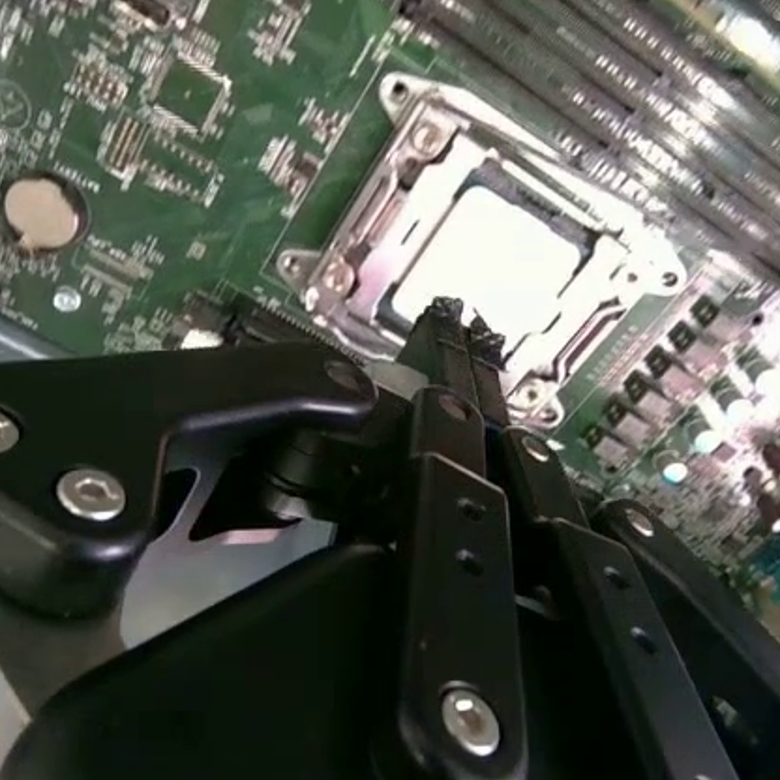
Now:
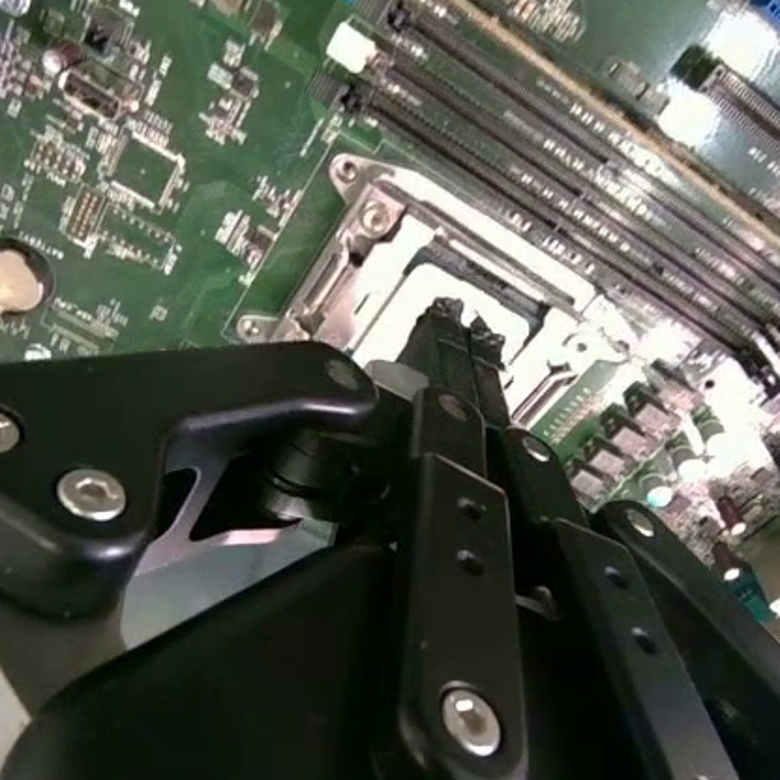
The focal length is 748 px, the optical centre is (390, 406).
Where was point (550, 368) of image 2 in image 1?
[598, 303]
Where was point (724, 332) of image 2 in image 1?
[774, 261]
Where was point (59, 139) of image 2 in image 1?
[102, 60]
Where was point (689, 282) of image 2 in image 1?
[738, 207]
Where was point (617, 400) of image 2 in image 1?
[663, 339]
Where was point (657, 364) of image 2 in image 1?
[705, 298]
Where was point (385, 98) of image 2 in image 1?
[440, 11]
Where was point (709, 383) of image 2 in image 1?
[757, 318]
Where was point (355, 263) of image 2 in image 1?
[403, 189]
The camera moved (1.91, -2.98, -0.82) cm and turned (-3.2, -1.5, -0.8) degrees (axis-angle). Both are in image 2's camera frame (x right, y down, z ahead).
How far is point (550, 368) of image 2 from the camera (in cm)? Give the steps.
Match in image 1: (598, 303)
Lens distortion: small
With the camera's turn undone = (598, 303) rotated by (3.2, 1.5, 0.8) degrees = (623, 262)
Shift in y = 262 - 368 = -106 px
Pixels from centre = 262 - 406 = -144 px
Depth = (focal length · move down - pixels from centre · move ahead) / shift = (748 · (-2.98) - (-144) · (-0.82)) / (-106) = (-2229.04 - 118.08) / (-106) = -2347.12 / (-106) = 22.1 cm
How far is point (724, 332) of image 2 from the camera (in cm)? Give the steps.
Match in image 1: (774, 261)
Lens distortion: small
With the camera's turn undone = (774, 261) rotated by (3.2, 1.5, 0.8) degrees = (806, 220)
Shift in y = 220 - 332 = -112 px
Pixels from centre = 220 - 406 = -186 px
Depth = (focal length · move down - pixels from centre · move ahead) / shift = (748 · (-2.98) - (-186) · (-0.82)) / (-112) = (-2229.04 - 152.52) / (-112) = -2381.56 / (-112) = 21.3 cm
